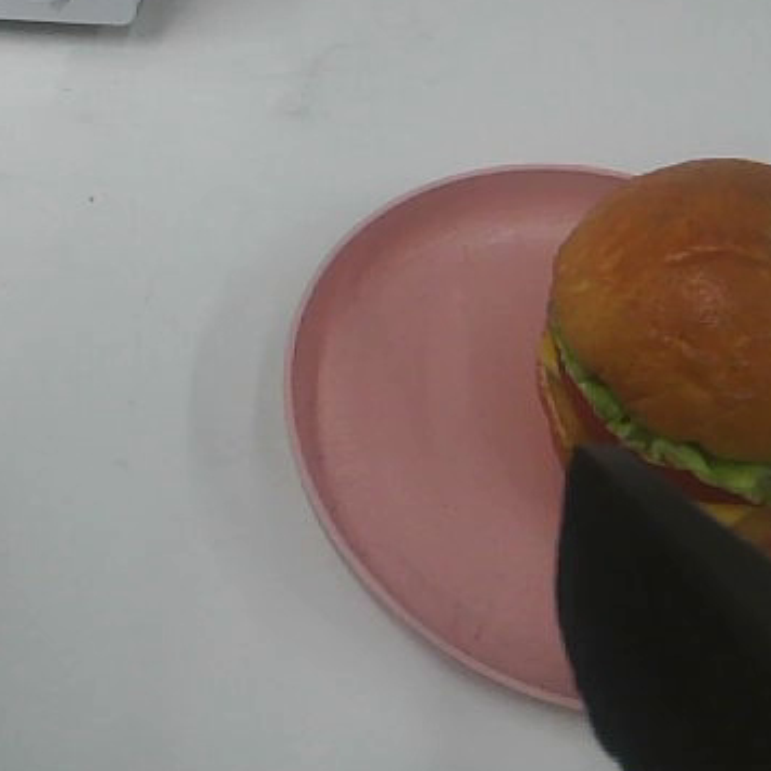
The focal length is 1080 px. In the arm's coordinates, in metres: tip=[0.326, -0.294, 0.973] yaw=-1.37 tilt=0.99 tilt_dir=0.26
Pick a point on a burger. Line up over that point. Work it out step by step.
Burger: pixel (733, 332)
Where the gripper would land: below the picture
Gap right in the picture: about 0.124 m
Gap up in the picture: about 0.116 m
Picture right, in the arm's axes = (cos(yaw), sin(yaw)) = (cos(-1.37), sin(-1.37)) = (0.199, -0.980)
Picture up, in the arm's axes = (-sin(yaw), cos(yaw)) = (0.980, 0.199)
Move = gap right * picture right + gap up * picture up = 0.124 * (0.199, -0.980) + 0.116 * (0.980, 0.199) = (0.138, -0.098) m
New position = tip + move = (0.326, -0.294) + (0.138, -0.098) = (0.464, -0.392) m
Distance to move = sqrt(0.138^2 + (-0.098)^2) = 0.169 m
Lined up already (within 0.02 m)? 0.169 >= 0.02, so no
